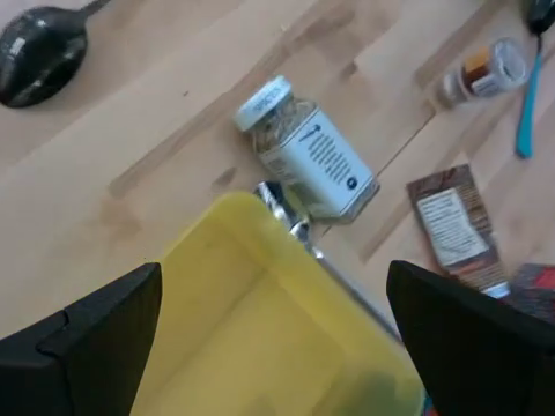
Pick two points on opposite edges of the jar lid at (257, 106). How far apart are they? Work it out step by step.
Real size ~ 4.3 cm
Endpoints: (237, 124), (287, 81)
Size in the image = sqrt((287 - 237)**2 + (124 - 81)**2) = 66 px
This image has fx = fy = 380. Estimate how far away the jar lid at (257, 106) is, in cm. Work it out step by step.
Depth = focal length * real size / size in the image = 380 * 4.3 / 66 = 24.8 cm
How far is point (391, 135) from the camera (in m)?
0.32
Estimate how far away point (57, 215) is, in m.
0.23
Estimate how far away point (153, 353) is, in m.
0.25
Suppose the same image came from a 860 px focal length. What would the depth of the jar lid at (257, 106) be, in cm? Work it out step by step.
Depth = focal length * real size / size in the image = 860 * 4.3 / 66 = 56.0 cm
